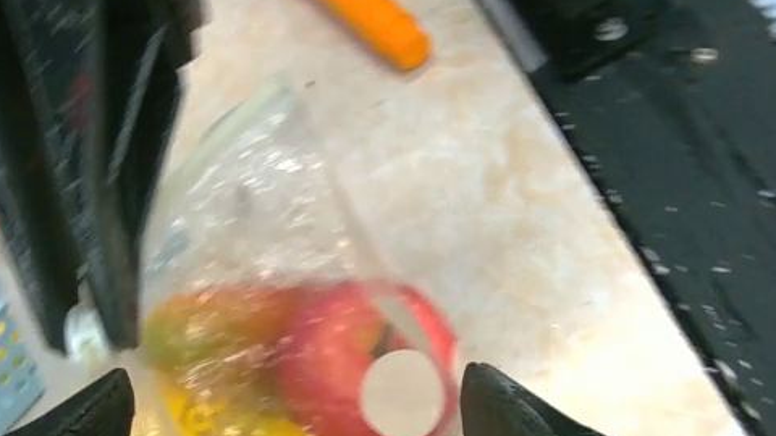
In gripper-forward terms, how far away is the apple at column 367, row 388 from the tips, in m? 0.038 meters.
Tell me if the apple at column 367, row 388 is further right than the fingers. Yes.
